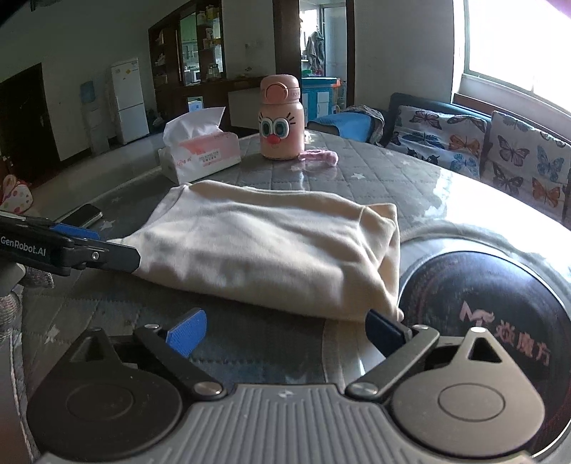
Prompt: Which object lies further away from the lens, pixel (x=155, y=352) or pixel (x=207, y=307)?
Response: Pixel (x=207, y=307) sits farther back.

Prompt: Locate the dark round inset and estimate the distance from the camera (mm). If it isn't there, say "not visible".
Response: (x=500, y=314), 180 millimeters

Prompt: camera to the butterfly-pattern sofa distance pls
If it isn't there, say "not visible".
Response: Roughly 1102 millimeters from the viewpoint.

